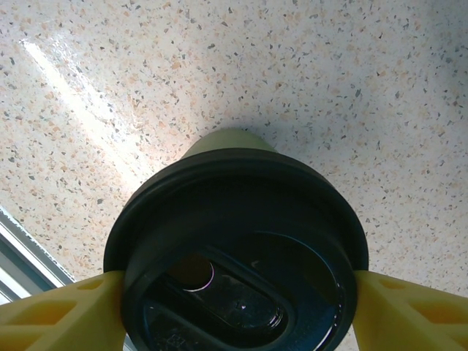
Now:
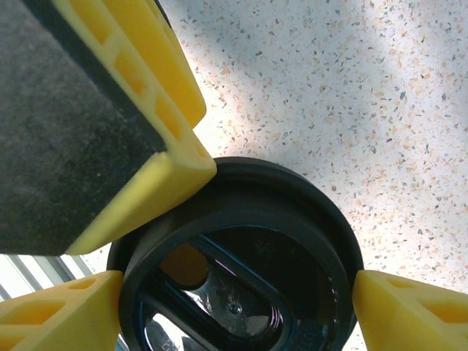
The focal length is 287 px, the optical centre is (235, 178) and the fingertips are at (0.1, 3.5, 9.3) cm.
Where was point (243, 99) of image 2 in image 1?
[196, 95]
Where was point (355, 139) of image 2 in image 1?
[311, 136]
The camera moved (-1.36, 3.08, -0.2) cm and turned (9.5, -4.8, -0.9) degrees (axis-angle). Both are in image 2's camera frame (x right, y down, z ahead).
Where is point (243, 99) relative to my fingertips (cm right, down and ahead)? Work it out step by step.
Match in image 1: (196, 95)
Lens distortion: small
Corrected for the turn = (196, 95) rotated by (-9.5, 4.8, 0.9) degrees = (222, 145)
Parallax in y = 145 - 99 = 46 px
Pixels from centre = 145 - 178 = -33 px
Depth = (focal length · move down - pixels from centre · move ahead) / parallax = (287 · 3.08 - (-33) · (-0.2)) / 46 = (883.96 - 6.6) / 46 = 877.36 / 46 = 19.1 cm
Right of the camera = (x - centre x) · depth / focal length = (243 - 235) · 19.1 / 287 = 0.5 cm
Down from the camera = (y - centre y) · depth / focal length = (99 - 178) · 19.1 / 287 = -5.3 cm
From the fingertips = (right, down, depth) - fingertips = (0.5, -5.3, 19.1) - (0.1, 3.5, 9.3) = (0.4, -8.8, 9.8) cm
Between the fingers? no
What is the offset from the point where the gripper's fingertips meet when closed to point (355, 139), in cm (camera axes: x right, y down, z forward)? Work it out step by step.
Match in image 1: (311, 136)
Lens distortion: small
Corrected for the turn = (311, 136) rotated by (-9.5, 4.8, 0.9) degrees = (337, 185)
Parallax in y = 185 - 139 = 46 px
Pixels from centre = 185 - 178 = 7 px
Depth = (focal length · move down - pixels from centre · move ahead) / parallax = (287 · 3.08 - 7 · (-0.2)) / 46 = (883.96 - (-1.4)) / 46 = 885.36 / 46 = 19.2 cm
Right of the camera = (x - centre x) · depth / focal length = (355 - 235) · 19.2 / 287 = 8.0 cm
Down from the camera = (y - centre y) · depth / focal length = (139 - 178) · 19.2 / 287 = -2.6 cm
From the fingertips = (right, down, depth) - fingertips = (8.0, -2.6, 19.2) - (0.1, 3.5, 9.3) = (7.9, -6.1, 9.9) cm
Between the fingers? no
